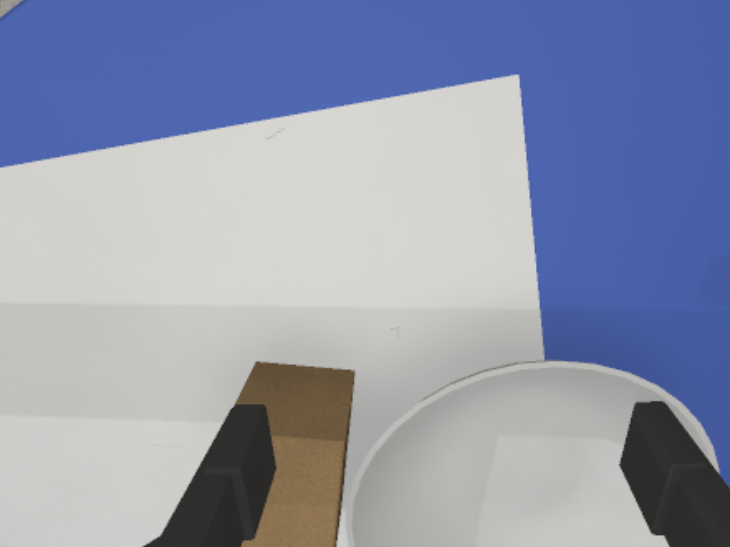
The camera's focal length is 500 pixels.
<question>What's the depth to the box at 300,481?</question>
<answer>220 millimeters</answer>
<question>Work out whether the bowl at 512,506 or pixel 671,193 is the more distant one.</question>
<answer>the bowl at 512,506</answer>
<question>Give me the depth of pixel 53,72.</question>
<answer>219 millimeters</answer>
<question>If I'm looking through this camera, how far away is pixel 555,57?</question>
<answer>201 millimeters</answer>
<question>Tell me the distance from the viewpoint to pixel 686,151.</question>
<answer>210 millimeters</answer>
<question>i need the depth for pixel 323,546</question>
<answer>233 millimeters</answer>
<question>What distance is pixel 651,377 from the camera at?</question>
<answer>254 millimeters</answer>
